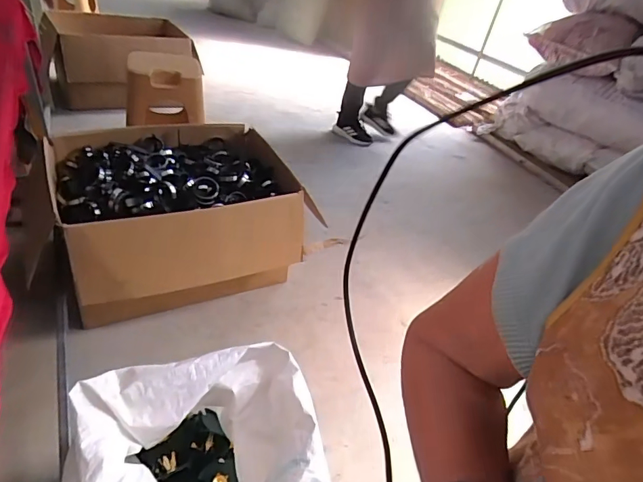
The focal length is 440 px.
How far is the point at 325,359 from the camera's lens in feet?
4.406

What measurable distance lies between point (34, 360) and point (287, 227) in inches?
28.74

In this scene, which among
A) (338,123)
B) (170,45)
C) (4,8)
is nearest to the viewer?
(4,8)

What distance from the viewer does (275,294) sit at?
155.9cm

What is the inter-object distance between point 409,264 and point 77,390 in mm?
1283

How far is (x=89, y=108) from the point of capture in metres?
2.524

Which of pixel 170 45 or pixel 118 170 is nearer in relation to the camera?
pixel 118 170

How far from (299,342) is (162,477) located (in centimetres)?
64.8

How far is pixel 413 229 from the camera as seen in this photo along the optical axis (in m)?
1.834

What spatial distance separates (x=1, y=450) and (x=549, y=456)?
3.513 feet

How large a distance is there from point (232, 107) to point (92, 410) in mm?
2273

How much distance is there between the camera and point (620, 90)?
2.379m

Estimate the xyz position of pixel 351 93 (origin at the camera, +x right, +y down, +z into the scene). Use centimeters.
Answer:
(17.6, -86.1, 259.3)

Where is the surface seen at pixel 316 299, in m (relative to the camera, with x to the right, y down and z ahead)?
(-0.018, 0.206, 1.557)

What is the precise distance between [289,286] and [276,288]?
0.048 metres

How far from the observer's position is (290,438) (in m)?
0.657

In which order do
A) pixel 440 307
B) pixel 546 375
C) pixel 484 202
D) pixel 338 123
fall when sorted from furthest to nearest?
pixel 338 123, pixel 484 202, pixel 440 307, pixel 546 375

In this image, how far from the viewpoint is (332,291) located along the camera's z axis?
5.213ft

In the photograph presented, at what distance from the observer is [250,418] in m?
0.726

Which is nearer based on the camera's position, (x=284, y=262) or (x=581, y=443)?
(x=581, y=443)

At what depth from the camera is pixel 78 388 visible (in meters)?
0.651

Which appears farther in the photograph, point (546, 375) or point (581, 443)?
point (546, 375)

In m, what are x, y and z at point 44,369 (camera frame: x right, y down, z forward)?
(-0.634, 0.293, 1.014)
